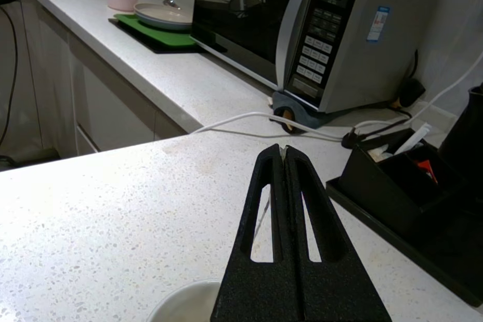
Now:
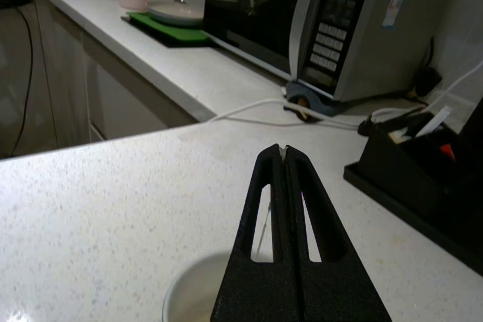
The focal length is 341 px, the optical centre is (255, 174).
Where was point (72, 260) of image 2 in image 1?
[53, 281]
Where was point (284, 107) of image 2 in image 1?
[269, 119]
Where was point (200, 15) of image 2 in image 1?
[189, 19]
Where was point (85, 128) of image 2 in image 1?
[71, 128]
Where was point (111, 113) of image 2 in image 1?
[97, 116]
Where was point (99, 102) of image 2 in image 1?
[85, 104]
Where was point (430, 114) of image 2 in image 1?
[411, 130]
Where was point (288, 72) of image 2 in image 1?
[274, 82]
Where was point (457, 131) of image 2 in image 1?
[437, 145]
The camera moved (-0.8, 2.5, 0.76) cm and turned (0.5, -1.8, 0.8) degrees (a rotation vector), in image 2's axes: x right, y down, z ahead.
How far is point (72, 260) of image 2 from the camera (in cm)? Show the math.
In image 1: (53, 281)
Lens distortion: small
Corrected for the turn = (53, 281) rotated by (-0.5, 1.8, -0.8) degrees = (68, 285)
Parallax in y = 285 - 260 = 25 px
Pixels from centre = 285 - 174 = 111 px
Depth = (focal length * move down - pixels from centre * move ahead) / parallax = (341 * 2.5 - 111 * 0.76) / 25 = (852.5 - 84.36) / 25 = 768.14 / 25 = 30.7 cm
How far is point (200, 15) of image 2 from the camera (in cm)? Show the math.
In image 1: (189, 19)
Lens distortion: small
Corrected for the turn = (189, 19) rotated by (-0.5, 1.8, -0.8) degrees = (198, 24)
Parallax in y = 24 - 15 = 9 px, too small to triangulate
Depth ~ 101.7 cm
